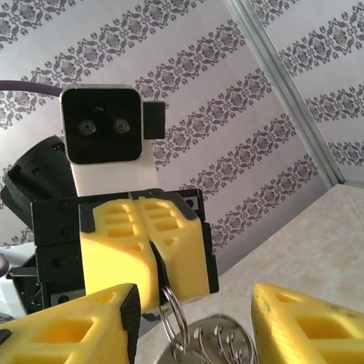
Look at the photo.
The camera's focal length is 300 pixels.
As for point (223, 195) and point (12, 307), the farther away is point (223, 195).
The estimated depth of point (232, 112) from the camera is 759 mm.
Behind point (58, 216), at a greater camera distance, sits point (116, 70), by 531 mm.
